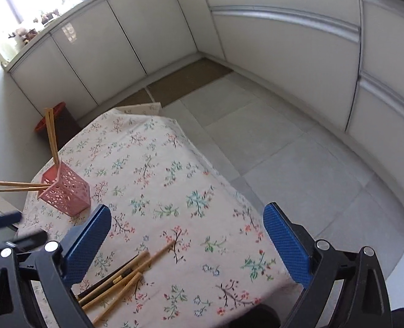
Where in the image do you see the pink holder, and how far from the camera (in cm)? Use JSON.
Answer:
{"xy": [65, 193], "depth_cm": 30.0}

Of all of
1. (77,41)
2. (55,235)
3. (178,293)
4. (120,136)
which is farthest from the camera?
(77,41)

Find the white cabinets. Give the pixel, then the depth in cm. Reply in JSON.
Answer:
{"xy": [117, 36], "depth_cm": 88.1}

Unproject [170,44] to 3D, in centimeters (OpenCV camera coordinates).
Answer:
(-19.6, -79.7, 106.6)

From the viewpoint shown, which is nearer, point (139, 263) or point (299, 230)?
point (299, 230)

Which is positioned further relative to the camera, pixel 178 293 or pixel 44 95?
pixel 44 95

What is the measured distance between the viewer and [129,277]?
0.769 feet

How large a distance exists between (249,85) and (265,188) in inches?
22.50

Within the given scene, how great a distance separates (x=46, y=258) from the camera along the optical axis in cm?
5.0

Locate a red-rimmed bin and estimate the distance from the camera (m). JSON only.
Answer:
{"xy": [63, 122], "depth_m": 0.859}

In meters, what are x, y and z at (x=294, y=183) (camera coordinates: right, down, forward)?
(0.281, 0.060, 0.527)

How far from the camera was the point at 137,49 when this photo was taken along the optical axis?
1001 mm

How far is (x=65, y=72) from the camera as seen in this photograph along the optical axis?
2.815ft

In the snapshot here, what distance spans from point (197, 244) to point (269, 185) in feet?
1.221

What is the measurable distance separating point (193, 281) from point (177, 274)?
2.5cm

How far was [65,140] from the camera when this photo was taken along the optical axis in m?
0.910

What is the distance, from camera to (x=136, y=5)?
78.7 cm

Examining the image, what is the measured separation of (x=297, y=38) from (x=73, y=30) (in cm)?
116.2

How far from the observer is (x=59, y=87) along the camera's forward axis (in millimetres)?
896

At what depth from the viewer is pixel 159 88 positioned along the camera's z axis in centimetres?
114.4
